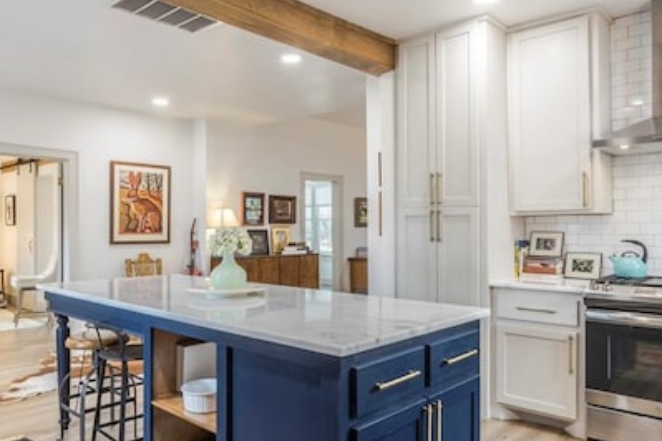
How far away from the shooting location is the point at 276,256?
7265 millimetres

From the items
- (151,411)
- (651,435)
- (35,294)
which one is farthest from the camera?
(35,294)

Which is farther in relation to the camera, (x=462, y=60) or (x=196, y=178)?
(x=196, y=178)

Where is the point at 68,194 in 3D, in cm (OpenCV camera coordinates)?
(-286, -28, 594)

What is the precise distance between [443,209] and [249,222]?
164 inches

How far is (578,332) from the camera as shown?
312 centimetres

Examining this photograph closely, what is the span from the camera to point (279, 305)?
2.40 metres

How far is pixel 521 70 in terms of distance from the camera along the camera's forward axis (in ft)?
12.0

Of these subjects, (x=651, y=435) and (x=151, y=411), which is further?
(x=651, y=435)

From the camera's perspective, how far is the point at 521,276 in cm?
379

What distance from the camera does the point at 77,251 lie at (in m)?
5.97

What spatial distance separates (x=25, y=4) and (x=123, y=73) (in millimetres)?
1566

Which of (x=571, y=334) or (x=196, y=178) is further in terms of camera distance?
(x=196, y=178)

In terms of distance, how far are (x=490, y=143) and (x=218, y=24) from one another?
6.66 feet

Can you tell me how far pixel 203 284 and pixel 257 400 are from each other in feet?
4.74

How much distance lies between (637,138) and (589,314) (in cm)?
105

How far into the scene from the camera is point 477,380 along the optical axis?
225cm

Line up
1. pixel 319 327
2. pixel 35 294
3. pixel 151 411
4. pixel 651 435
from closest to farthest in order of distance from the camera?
pixel 319 327, pixel 151 411, pixel 651 435, pixel 35 294

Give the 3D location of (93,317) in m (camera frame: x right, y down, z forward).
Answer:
(-1.22, 0.50, 2.78)

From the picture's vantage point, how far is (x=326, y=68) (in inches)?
188

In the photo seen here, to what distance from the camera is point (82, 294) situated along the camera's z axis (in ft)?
9.45

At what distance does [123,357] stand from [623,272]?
2.85 metres

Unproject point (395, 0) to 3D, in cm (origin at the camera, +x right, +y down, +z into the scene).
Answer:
(40, -134, 332)
